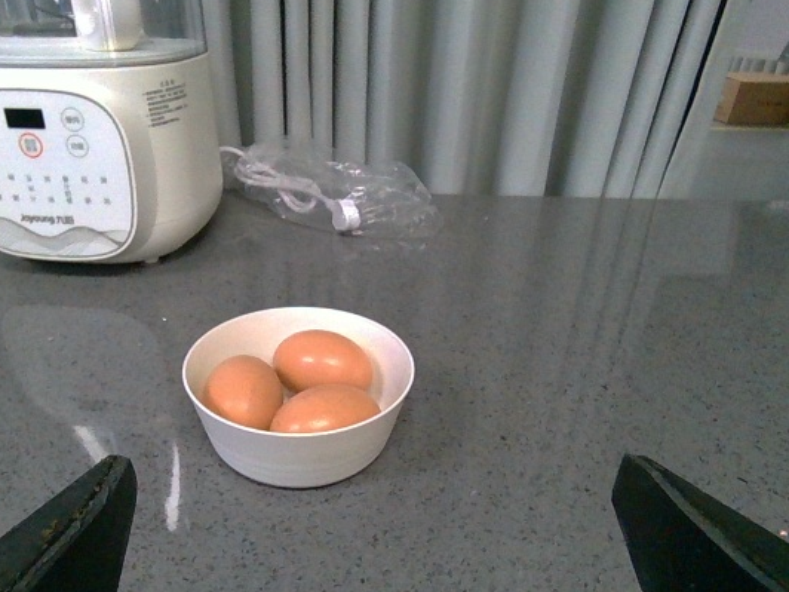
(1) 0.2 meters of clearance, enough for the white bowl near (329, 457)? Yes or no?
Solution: Yes.
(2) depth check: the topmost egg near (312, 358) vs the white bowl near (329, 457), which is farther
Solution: topmost egg
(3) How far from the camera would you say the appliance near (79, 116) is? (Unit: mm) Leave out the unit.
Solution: 426
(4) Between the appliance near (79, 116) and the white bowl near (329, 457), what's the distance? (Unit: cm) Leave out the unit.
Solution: 31.9
